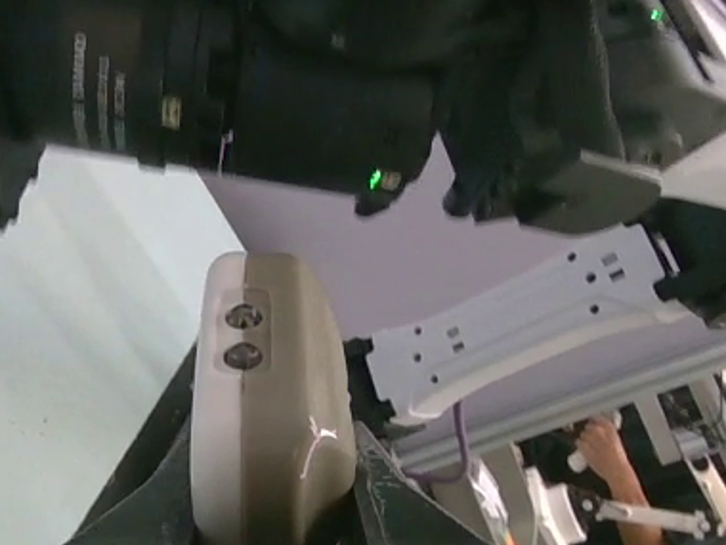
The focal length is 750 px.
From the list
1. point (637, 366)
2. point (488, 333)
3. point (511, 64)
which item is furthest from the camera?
point (637, 366)

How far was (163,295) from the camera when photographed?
58.8cm

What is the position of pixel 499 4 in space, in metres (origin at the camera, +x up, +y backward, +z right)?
(0.058, -0.170, 0.029)

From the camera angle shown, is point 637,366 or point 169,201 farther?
point 637,366

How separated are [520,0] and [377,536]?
0.127m

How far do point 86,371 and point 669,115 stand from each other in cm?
37.8

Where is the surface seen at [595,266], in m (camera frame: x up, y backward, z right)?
(0.003, -0.447, 0.133)

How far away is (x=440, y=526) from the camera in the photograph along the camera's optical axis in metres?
0.090

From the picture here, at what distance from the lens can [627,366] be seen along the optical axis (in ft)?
2.747

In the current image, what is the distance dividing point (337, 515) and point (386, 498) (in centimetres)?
1.2

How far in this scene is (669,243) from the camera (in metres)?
0.430

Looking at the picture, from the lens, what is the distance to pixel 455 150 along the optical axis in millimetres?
211

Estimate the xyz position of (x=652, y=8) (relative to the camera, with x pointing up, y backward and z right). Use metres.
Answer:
(0.068, -0.205, 0.074)

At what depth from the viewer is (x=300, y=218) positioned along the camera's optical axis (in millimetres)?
840

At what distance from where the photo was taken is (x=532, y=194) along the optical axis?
199 mm

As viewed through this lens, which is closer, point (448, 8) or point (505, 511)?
point (448, 8)

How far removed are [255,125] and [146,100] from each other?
26 mm

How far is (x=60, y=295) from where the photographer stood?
1.535 feet

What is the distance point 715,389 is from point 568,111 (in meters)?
0.908

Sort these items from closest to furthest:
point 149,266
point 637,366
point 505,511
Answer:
1. point 149,266
2. point 637,366
3. point 505,511

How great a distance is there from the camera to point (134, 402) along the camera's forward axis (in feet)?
1.620

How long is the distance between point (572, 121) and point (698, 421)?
3.120 ft

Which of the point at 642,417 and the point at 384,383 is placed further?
the point at 642,417
